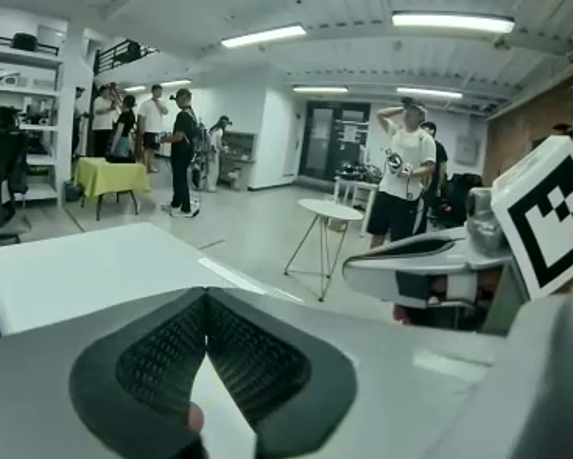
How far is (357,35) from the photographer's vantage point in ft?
8.595

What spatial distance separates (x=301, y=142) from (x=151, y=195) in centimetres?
448.3

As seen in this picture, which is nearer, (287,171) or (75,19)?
(75,19)

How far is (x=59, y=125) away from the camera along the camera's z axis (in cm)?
183.3

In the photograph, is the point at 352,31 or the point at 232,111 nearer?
the point at 352,31

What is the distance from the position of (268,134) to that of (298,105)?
5.162ft

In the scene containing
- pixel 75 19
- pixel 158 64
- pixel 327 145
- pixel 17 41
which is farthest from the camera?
pixel 327 145

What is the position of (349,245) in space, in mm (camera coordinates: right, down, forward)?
(833, 214, 3286)

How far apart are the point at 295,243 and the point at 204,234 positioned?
1.090 meters

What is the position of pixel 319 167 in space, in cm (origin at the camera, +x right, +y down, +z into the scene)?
(95.8, -166.2, 647.9)

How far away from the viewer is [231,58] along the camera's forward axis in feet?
12.856

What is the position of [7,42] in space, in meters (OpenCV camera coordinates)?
(-7.501, -5.037, 2.041)

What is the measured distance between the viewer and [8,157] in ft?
2.647

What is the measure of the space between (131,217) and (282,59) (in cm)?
417.3

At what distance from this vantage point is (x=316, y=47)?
3428 millimetres

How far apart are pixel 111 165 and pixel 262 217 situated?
228.6 cm

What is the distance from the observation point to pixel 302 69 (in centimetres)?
455.2

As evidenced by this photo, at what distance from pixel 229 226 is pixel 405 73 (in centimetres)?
454.1

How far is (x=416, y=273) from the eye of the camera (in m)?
0.165

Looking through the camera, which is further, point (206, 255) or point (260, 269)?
point (260, 269)

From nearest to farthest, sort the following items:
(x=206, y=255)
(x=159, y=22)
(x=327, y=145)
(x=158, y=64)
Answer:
(x=206, y=255), (x=159, y=22), (x=158, y=64), (x=327, y=145)

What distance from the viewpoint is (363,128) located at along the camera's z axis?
5842 millimetres

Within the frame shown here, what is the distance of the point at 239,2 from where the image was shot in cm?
205.5
